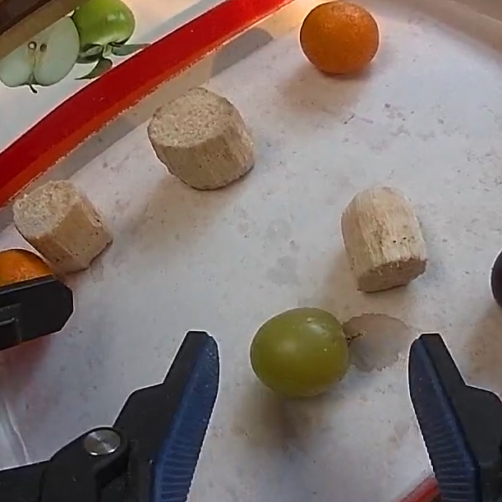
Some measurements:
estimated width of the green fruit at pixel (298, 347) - 2.7 cm.
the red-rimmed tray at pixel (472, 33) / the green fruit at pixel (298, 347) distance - 17.9 cm.
